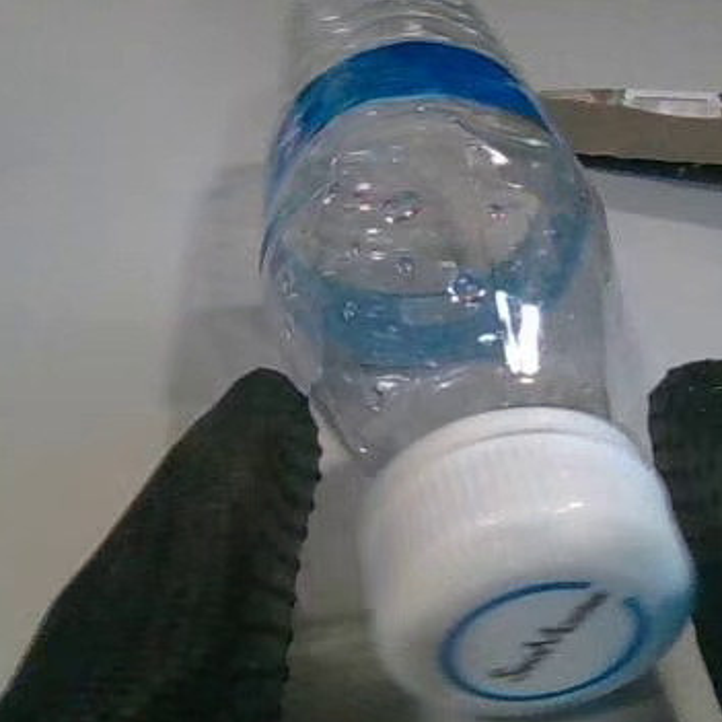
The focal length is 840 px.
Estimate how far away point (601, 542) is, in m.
0.071
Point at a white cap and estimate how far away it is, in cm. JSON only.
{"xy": [529, 566], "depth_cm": 7.0}
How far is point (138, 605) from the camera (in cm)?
6.2
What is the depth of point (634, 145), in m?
0.197
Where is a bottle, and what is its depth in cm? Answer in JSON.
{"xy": [439, 278], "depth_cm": 10.4}
